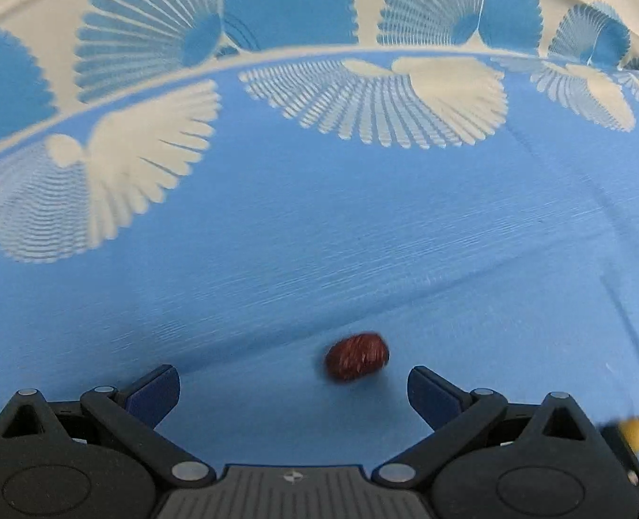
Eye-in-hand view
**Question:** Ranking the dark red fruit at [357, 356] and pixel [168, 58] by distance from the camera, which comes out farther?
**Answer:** pixel [168, 58]

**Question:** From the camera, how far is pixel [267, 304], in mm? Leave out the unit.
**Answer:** 191

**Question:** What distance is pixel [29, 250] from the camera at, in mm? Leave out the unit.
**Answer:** 212

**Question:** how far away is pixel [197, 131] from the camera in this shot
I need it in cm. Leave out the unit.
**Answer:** 26.2

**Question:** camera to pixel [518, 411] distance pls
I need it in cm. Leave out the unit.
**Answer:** 8.2

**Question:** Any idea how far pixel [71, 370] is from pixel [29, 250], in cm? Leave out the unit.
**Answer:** 12.1

